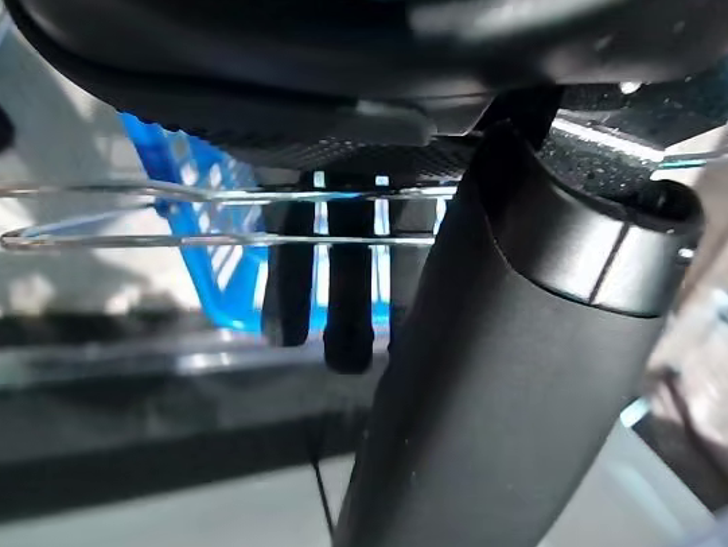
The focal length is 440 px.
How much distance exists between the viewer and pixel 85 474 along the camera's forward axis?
670 mm

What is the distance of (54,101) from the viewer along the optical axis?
0.56 m

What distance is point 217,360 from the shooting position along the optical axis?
0.64 meters

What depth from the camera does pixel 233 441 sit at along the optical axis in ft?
2.41

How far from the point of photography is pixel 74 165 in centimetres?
60.2

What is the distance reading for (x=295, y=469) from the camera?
830mm

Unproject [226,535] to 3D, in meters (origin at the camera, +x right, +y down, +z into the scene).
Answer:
(-0.220, 0.423, 0.715)

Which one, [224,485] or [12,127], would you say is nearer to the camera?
[12,127]

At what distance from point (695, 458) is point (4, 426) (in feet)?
4.79

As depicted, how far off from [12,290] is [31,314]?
0.145 ft

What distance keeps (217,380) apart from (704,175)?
1.08 m

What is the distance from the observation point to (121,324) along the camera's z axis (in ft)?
2.40

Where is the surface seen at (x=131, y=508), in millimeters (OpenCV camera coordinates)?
(-376, 382, 732)

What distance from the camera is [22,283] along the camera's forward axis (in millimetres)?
658

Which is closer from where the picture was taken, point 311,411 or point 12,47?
point 12,47

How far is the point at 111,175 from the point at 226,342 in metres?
0.27
